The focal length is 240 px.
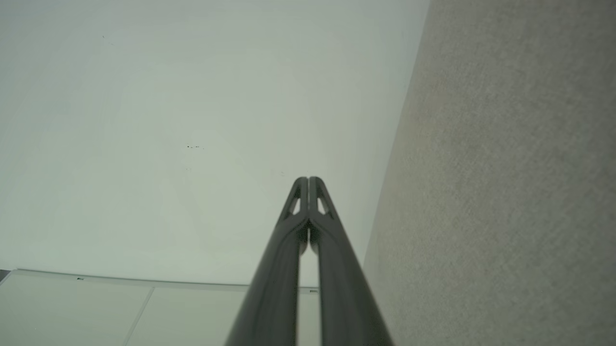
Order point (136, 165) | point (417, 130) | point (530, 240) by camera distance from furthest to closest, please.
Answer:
point (136, 165)
point (417, 130)
point (530, 240)

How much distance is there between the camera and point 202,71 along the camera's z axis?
0.549m

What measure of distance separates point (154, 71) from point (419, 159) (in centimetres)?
60.9

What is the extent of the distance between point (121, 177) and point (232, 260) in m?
0.501

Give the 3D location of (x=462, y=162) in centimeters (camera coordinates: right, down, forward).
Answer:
(14.0, -0.7, 20.8)

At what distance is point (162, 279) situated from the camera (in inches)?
41.02

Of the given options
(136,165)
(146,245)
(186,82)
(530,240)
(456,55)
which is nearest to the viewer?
(530,240)

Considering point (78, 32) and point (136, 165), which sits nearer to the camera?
point (78, 32)

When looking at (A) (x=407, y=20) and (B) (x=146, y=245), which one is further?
(B) (x=146, y=245)

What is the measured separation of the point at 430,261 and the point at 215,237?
31.49 inches

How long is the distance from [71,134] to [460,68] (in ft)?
3.044

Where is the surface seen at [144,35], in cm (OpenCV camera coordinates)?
(-36.2, -30.1, 51.0)

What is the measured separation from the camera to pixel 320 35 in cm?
49.2

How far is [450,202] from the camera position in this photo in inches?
8.89

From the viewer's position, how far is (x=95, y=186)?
75.7cm

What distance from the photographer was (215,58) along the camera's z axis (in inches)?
20.85

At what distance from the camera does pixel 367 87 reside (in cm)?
55.2

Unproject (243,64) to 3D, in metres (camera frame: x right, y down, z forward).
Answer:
(-0.143, -0.242, 0.534)

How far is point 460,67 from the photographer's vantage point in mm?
213

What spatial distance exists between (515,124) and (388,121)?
1.517ft

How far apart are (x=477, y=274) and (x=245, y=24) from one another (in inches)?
22.10

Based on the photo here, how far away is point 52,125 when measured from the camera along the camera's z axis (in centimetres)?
63.3

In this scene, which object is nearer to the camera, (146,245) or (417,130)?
(417,130)
